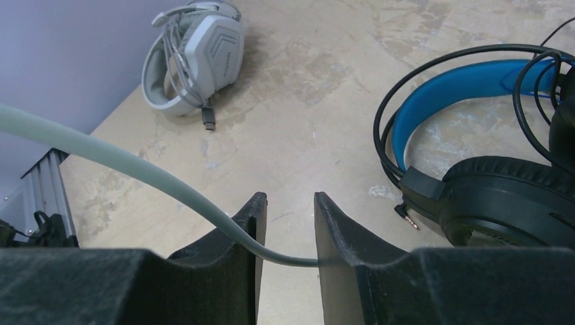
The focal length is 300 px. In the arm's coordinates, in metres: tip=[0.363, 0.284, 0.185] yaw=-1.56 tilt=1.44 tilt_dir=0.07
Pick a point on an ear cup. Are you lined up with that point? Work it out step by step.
Ear cup: at (520, 169)
Where the gripper would land if it went straight down: (363, 265)
Offset right in the image ≈ 0.125 m
Offset up in the image ≈ 0.031 m
Image right, in the arm's axes = (cos(yaw), sin(yaw)) = (cos(-1.56), sin(-1.56)) = (0.011, -1.000)
Image up, in the arm's axes = (-sin(yaw), cos(yaw)) = (1.000, 0.011)
Move = offset right × image right + offset up × image up = 0.125 × (0.011, -1.000) + 0.031 × (1.000, 0.011) = (0.032, -0.125) m
Goal = tip + move = (0.363, 0.284) + (0.032, -0.125) = (0.395, 0.159) m
Distance to move = √(0.032² + (-0.125)²) = 0.129 m
Lined up (within 0.02 m)? 0.129 ≥ 0.02, so no
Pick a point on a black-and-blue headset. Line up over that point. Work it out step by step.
Black-and-blue headset: at (500, 200)
Where the gripper would land if it went straight down: (363, 265)
Offset right in the image ≈ 0.108 m
Offset up in the image ≈ 0.013 m
Image right, in the arm's axes = (cos(yaw), sin(yaw)) = (cos(-1.56), sin(-1.56)) = (0.011, -1.000)
Image up, in the arm's axes = (-sin(yaw), cos(yaw)) = (1.000, 0.011)
Move = offset right × image right + offset up × image up = 0.108 × (0.011, -1.000) + 0.013 × (1.000, 0.011) = (0.014, -0.108) m
Goal = tip + move = (0.363, 0.284) + (0.014, -0.108) = (0.377, 0.176) m
Distance to move = √(0.014² + (-0.108)²) = 0.109 m
Already lined up (within 0.02 m)? 0.109 ≥ 0.02, so no
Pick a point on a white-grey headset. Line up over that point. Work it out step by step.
White-grey headset: at (200, 38)
Where the gripper would land if it went straight down: (363, 265)
Offset right in the image ≈ -0.169 m
Offset up in the image ≈ 0.300 m
Image right, in the arm's axes = (cos(yaw), sin(yaw)) = (cos(-1.56), sin(-1.56)) = (0.011, -1.000)
Image up, in the arm's axes = (-sin(yaw), cos(yaw)) = (1.000, 0.011)
Move = offset right × image right + offset up × image up = -0.169 × (0.011, -1.000) + 0.300 × (1.000, 0.011) = (0.298, 0.172) m
Goal = tip + move = (0.363, 0.284) + (0.298, 0.172) = (0.661, 0.456) m
Distance to move = √(0.298² + 0.172²) = 0.344 m
Already lined up (within 0.02 m)? 0.344 ≥ 0.02, so no
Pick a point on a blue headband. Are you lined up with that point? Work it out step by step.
Blue headband: at (480, 80)
Where the gripper would land if it went straight down: (363, 265)
Offset right in the image ≈ 0.143 m
Offset up in the image ≈ 0.156 m
Image right, in the arm's axes = (cos(yaw), sin(yaw)) = (cos(-1.56), sin(-1.56)) = (0.011, -1.000)
Image up, in the arm's axes = (-sin(yaw), cos(yaw)) = (1.000, 0.011)
Move = offset right × image right + offset up × image up = 0.143 × (0.011, -1.000) + 0.156 × (1.000, 0.011) = (0.158, -0.141) m
Goal = tip + move = (0.363, 0.284) + (0.158, -0.141) = (0.521, 0.143) m
Distance to move = √(0.158² + (-0.141)²) = 0.212 m
Lined up (within 0.02 m)? 0.212 ≥ 0.02, so no
